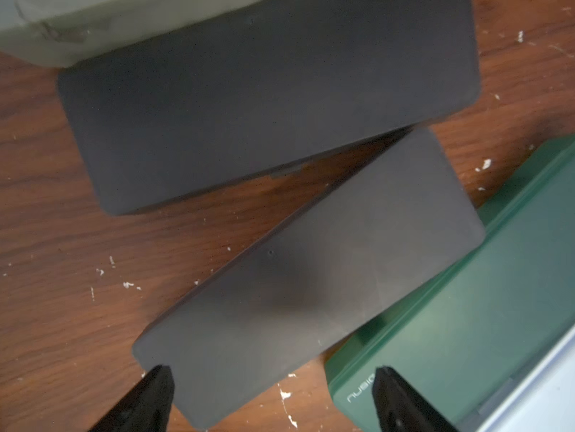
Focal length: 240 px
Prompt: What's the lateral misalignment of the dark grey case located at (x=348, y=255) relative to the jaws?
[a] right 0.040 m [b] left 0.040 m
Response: [a] right 0.040 m

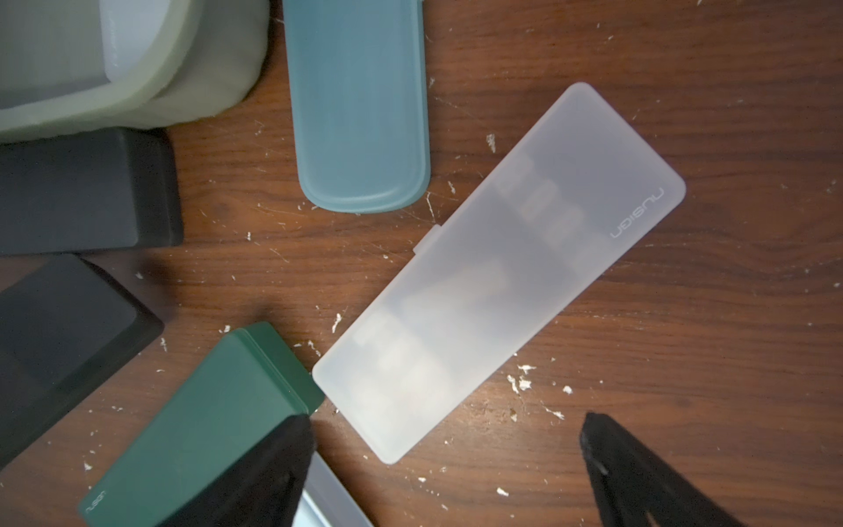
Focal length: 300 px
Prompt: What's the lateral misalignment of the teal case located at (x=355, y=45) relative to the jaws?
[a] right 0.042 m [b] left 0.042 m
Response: [b] left 0.042 m

